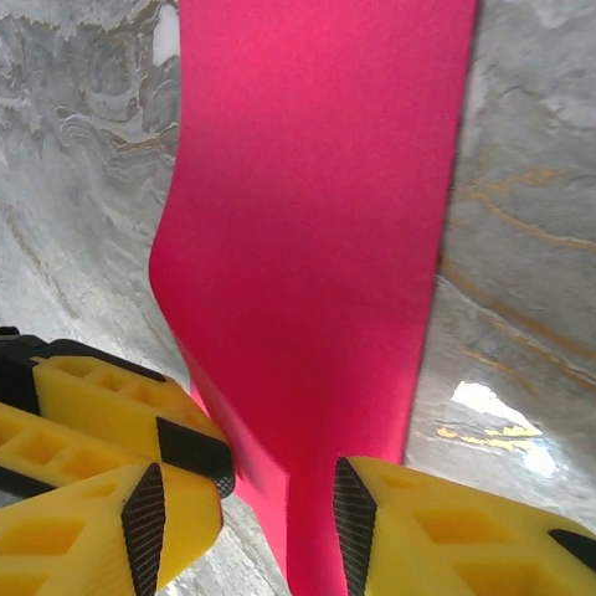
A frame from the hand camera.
Depth-wise, along the approach, the pink paper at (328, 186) lies in front of the fingers by 0.054m.
The lateral correction needed for the pink paper is to the right.
As shown by the wrist cam, the gripper reaches the pink paper in aim by moving up.
